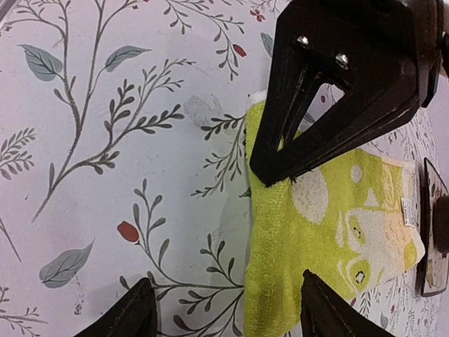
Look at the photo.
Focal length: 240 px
Is my hand nearer to the white label or to the towel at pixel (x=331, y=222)? Tell me briefly. Should be the towel.
